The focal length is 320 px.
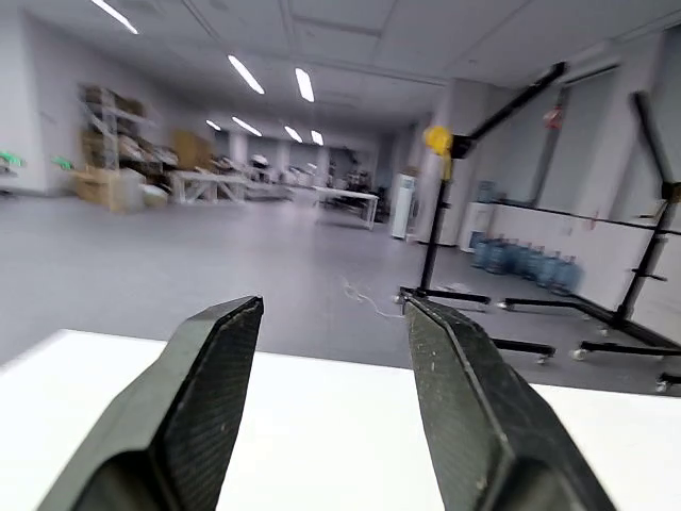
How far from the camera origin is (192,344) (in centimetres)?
6.7

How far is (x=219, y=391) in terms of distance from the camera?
0.228 ft

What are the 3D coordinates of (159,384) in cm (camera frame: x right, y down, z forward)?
(-3.2, 1.9, 5.8)

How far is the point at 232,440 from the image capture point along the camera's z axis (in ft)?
0.250

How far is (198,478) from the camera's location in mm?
61

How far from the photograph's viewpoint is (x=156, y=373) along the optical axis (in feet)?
0.198

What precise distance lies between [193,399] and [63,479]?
20mm

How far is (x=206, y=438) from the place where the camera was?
0.210ft

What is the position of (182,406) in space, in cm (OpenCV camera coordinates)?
(-2.7, 2.2, 5.6)

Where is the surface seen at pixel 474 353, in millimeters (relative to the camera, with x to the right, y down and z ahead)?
(28, 15, 66)

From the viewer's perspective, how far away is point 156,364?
62mm

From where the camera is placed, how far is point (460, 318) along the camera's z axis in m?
0.077

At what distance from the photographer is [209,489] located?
0.065m
